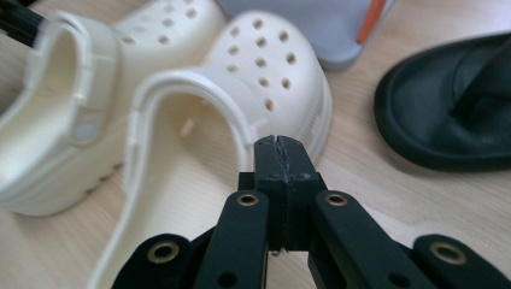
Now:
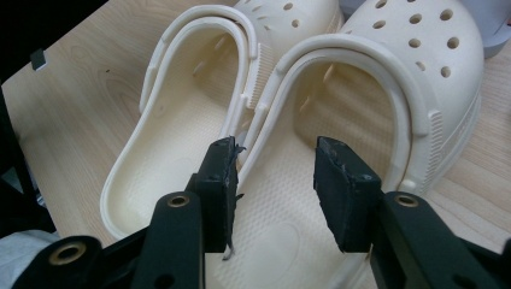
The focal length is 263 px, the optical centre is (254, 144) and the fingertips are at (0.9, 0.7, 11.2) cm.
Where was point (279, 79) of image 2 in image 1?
[139, 116]
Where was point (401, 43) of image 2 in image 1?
[251, 64]
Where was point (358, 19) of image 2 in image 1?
[217, 47]
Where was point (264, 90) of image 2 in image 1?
[132, 126]
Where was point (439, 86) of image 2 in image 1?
[281, 97]
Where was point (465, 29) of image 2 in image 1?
[301, 48]
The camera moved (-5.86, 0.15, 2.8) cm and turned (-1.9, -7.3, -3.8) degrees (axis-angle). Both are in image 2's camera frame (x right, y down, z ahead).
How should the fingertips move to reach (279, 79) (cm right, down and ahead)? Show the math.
Same point in image 1: (139, 116)
Lens distortion: small
Without the rotation = (139, 116) rotated by (1.9, 7.3, 3.8) degrees = (179, 102)
Parallax in x = 179 - 279 = -100 px
Pixels from centre = 179 - 254 = -75 px
Depth = (focal length * move right - pixels from centre * move ahead) / parallax = (263 * (-5.86) - (-75) * 2.8) / (-100) = (-1541.18 - (-210)) / (-100) = -1331.18 / (-100) = 13.3 cm
Right of the camera = (x - centre x) * depth / focal length = (279 - 254) * 13.3 / 263 = 1.3 cm
Down from the camera = (y - centre y) * depth / focal length = (79 - 144) * 13.3 / 263 = -3.3 cm
From the fingertips = (right, down, depth) - fingertips = (1.3, -3.3, 13.3) - (0.9, 0.7, 11.2) = (0.4, -4.0, 2.1) cm
Between the fingers? no
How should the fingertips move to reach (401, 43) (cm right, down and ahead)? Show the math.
Same point in image 1: (251, 64)
Lens distortion: small
Without the rotation = (251, 64) rotated by (1.9, 7.3, 3.8) degrees = (291, 55)
Parallax in x = 291 - 401 = -110 px
Pixels from centre = 291 - 254 = 37 px
Depth = (focal length * move right - pixels from centre * move ahead) / parallax = (263 * (-5.86) - 37 * 2.8) / (-110) = (-1541.18 - 103.6) / (-110) = -1644.78 / (-110) = 15.0 cm
Right of the camera = (x - centre x) * depth / focal length = (401 - 254) * 15.0 / 263 = 8.4 cm
Down from the camera = (y - centre y) * depth / focal length = (43 - 144) * 15.0 / 263 = -5.8 cm
From the fingertips = (right, down, depth) - fingertips = (8.4, -5.8, 15.0) - (0.9, 0.7, 11.2) = (7.5, -6.5, 3.8) cm
Between the fingers? no
